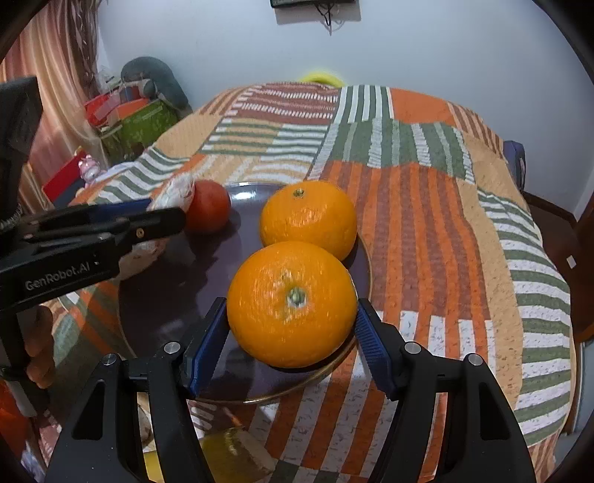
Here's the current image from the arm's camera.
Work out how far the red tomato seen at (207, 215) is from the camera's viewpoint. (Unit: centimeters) 17.3 cm.
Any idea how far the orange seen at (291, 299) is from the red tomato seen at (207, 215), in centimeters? 11.5 cm.
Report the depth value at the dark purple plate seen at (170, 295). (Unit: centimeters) 15.9 cm.
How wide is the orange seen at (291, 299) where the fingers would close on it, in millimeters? 59 mm.
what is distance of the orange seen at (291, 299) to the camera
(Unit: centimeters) 9.1 cm.
